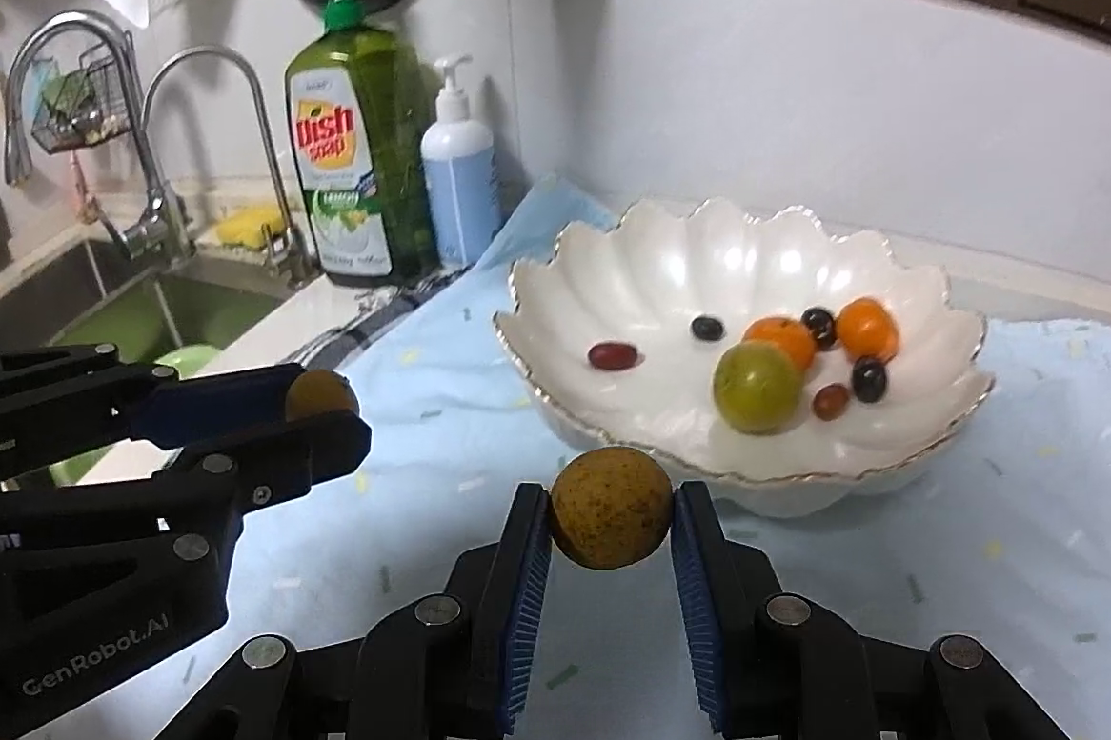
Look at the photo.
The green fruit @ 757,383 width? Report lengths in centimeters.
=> 4.9cm
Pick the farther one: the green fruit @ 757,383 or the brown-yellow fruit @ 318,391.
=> The green fruit
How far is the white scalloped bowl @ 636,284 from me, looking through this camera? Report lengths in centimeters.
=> 42.7cm
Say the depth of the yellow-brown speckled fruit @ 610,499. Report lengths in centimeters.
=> 11.1cm
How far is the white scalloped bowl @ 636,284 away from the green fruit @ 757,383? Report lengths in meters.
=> 0.154m
